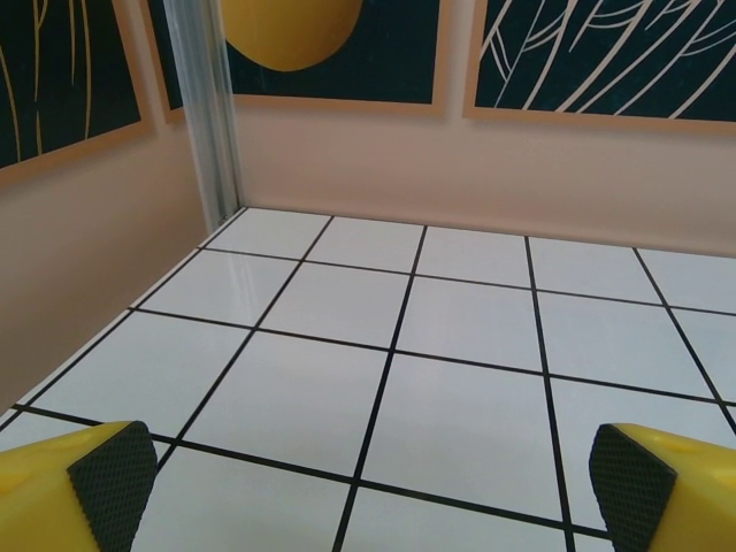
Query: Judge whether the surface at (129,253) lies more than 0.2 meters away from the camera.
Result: yes
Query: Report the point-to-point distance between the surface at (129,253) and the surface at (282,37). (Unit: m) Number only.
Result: 0.256
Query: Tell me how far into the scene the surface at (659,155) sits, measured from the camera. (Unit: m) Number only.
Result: 0.423
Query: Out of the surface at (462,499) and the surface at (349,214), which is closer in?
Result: surface at (462,499)
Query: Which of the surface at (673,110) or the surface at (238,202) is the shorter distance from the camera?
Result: surface at (673,110)
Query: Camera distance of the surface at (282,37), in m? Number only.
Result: 0.449
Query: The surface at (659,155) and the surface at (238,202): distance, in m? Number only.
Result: 0.447
